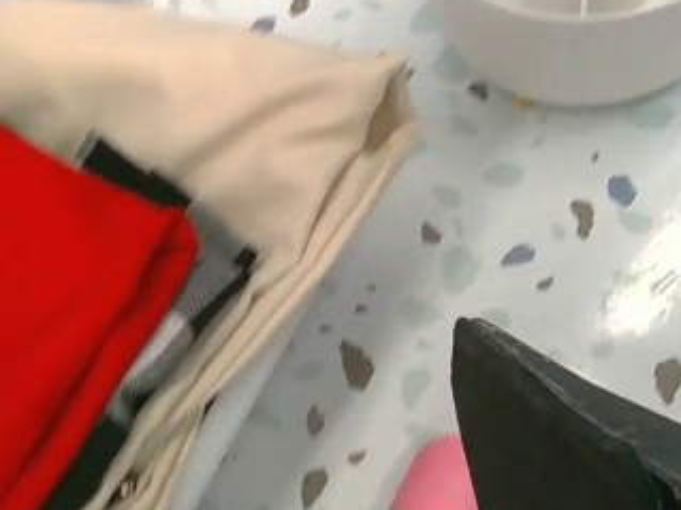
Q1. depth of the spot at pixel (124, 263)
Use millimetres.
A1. 260 mm.

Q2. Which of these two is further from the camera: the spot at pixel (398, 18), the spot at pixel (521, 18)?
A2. The spot at pixel (398, 18).

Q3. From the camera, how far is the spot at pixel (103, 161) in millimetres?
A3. 349 mm.

